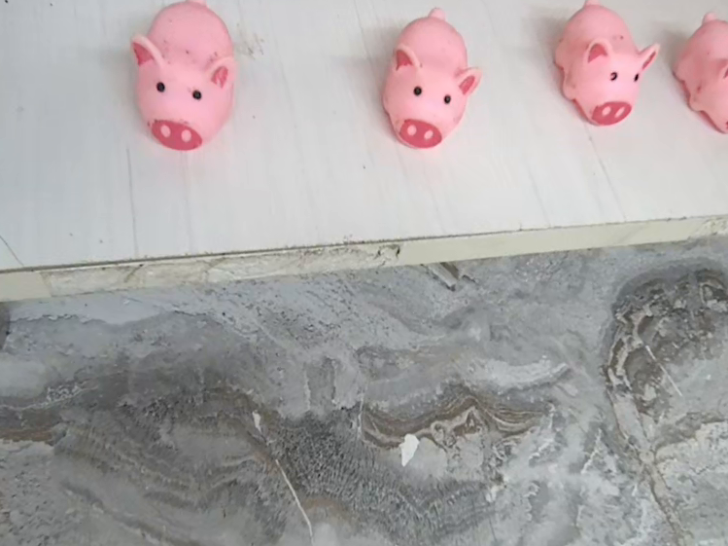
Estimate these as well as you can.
1. Jaw opening for the pink pig at x=183, y=54? Tell me briefly.
To grasp the pink pig at x=183, y=54, the gripper must open about 1.2 inches.
